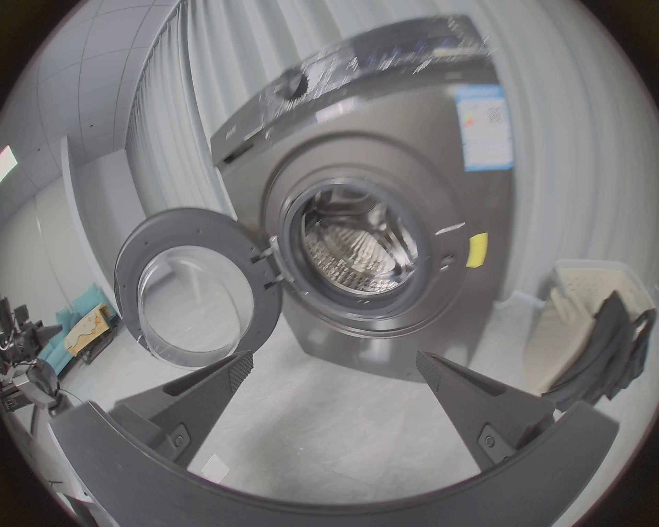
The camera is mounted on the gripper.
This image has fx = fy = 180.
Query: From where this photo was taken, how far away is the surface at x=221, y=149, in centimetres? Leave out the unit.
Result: 35.2
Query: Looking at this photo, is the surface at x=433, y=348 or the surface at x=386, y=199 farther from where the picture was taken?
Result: surface at x=433, y=348
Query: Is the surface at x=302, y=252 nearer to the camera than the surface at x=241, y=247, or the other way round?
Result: surface at x=241, y=247
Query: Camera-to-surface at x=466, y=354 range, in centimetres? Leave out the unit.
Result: 33.7
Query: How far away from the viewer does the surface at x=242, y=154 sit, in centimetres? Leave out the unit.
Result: 33.9
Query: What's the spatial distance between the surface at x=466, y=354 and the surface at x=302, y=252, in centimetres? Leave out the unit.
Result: 49.9
